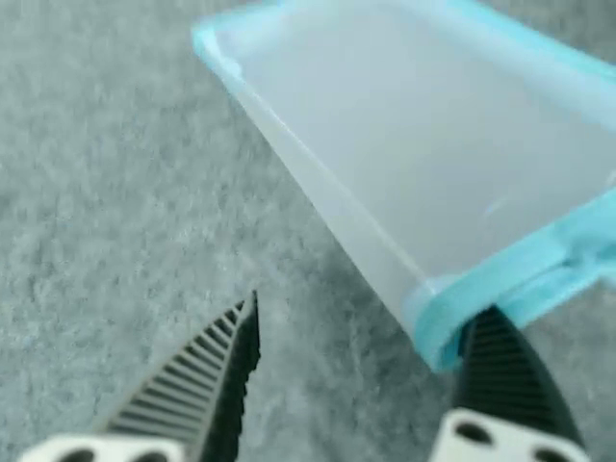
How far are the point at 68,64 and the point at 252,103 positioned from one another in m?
0.13

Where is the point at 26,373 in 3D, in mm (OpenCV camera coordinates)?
(-134, 67, 208)

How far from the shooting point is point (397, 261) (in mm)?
176

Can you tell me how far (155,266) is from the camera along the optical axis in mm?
212

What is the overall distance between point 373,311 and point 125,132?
0.556ft

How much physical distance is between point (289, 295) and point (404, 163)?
0.259 ft

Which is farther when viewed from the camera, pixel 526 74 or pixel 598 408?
pixel 526 74

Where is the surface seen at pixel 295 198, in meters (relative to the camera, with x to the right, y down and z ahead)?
(-0.005, -0.017, 0.209)

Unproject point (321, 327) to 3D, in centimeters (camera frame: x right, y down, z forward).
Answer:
(0.7, 4.0, 18.6)

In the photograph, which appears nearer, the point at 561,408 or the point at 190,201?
the point at 561,408

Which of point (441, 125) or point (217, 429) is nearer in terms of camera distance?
point (217, 429)

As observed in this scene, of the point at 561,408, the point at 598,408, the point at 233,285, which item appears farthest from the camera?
the point at 233,285

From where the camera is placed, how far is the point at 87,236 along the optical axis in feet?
0.74

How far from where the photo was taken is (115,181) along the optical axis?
234 mm

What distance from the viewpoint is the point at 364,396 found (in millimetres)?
174

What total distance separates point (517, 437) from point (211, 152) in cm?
19.4

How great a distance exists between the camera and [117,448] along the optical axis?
7.1cm

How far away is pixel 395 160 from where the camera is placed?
19.8cm

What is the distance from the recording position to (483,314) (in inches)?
4.28

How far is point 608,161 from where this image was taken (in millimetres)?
183

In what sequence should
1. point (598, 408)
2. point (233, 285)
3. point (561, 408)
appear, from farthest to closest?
point (233, 285) → point (598, 408) → point (561, 408)

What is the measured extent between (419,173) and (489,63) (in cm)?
7.4

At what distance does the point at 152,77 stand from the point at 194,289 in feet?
0.44
